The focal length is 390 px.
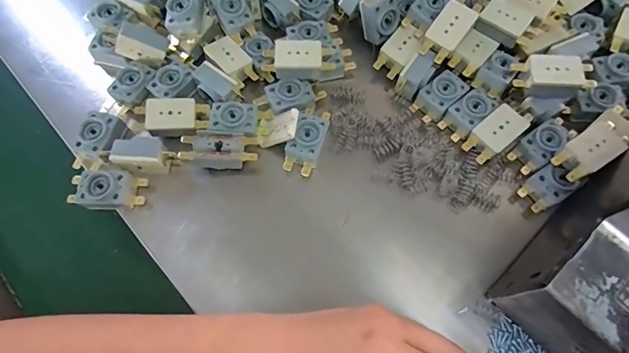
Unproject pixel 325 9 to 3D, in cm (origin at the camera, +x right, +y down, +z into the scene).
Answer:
(1.0, -15.5, 36.2)

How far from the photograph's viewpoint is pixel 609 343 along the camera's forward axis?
19.2cm

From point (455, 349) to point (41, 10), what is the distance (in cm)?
78.1

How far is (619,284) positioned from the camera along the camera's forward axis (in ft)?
0.662

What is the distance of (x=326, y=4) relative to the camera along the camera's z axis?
0.363 metres

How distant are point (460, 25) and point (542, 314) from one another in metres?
0.222

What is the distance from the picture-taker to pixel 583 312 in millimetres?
197

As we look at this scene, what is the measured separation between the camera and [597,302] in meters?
0.199

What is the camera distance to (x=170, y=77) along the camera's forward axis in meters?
0.326

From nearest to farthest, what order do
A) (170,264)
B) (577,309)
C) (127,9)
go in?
(577,309) → (170,264) → (127,9)

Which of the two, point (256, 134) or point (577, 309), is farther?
point (256, 134)

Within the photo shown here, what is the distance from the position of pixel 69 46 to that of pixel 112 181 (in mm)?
569

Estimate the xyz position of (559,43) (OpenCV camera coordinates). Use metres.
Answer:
(0.208, -0.113, 0.331)

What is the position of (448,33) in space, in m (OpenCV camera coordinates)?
(0.109, -0.116, 0.316)

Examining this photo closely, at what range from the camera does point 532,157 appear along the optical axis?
0.997 ft

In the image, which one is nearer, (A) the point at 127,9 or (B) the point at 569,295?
(B) the point at 569,295

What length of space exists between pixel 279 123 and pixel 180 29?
0.118 metres

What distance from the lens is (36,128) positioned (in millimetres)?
524

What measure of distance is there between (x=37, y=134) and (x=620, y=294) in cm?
63.9

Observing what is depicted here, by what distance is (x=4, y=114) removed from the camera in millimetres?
489

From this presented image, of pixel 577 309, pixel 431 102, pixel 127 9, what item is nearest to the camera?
pixel 577 309

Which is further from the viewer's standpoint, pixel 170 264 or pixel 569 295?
pixel 170 264

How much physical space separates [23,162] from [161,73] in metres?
0.358
